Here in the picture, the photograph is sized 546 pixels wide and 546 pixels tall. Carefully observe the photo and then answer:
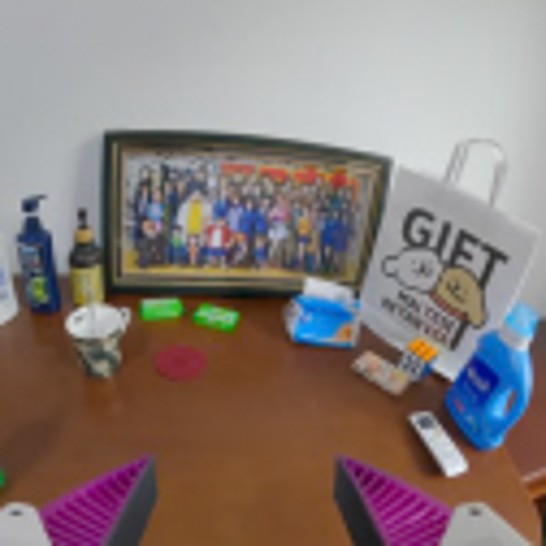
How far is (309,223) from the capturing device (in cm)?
83.5

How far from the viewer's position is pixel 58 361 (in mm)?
577

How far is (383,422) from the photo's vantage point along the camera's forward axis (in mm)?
576

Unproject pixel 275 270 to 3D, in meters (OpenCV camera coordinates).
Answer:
(0.005, -0.006, 0.854)

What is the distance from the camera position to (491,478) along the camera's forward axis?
47.8 centimetres

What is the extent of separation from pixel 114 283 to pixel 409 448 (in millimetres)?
663

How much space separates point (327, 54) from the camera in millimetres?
726

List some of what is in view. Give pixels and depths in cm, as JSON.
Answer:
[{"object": "desk", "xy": [218, 444], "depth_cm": 49.3}]

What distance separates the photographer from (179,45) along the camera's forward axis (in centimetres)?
66.4

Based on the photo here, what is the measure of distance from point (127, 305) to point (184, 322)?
5.34 inches

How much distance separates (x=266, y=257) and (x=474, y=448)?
22.77 inches

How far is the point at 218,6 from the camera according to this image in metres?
0.637

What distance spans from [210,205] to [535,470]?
0.901m

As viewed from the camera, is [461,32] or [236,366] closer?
[236,366]

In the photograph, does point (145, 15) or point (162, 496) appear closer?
point (162, 496)

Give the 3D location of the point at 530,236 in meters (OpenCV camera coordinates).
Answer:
(0.435, -0.076, 0.527)

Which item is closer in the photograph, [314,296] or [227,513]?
[227,513]

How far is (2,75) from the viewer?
0.582 m
